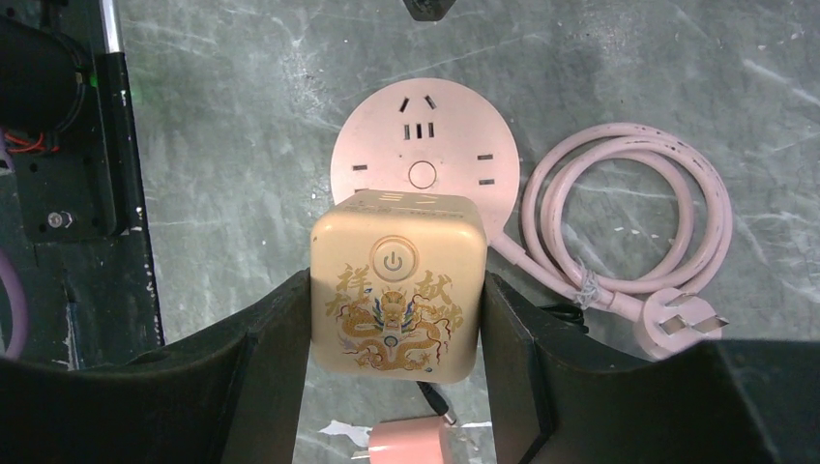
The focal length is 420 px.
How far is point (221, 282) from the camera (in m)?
0.272
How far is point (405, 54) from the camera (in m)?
0.247
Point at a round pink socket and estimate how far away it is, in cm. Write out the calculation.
Location: (425, 140)
Edges: (341, 129), (519, 172)
Size in pixels = √((519 − 341)² + (172 − 129)²) = 183 px
Actual size ≈ 9.6 cm
Distance = focal length × actual size ÷ size in pixels = 420 × 9.6 ÷ 183 = 22.0 cm
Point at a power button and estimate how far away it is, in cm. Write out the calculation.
Location: (394, 251)
Edges: (372, 259), (415, 259)
Size in pixels = 415 − 372 = 43 px
Actual size ≈ 1.3 cm
Distance = focal length × actual size ÷ size in pixels = 420 × 1.3 ÷ 43 = 12.7 cm
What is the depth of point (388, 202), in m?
0.150
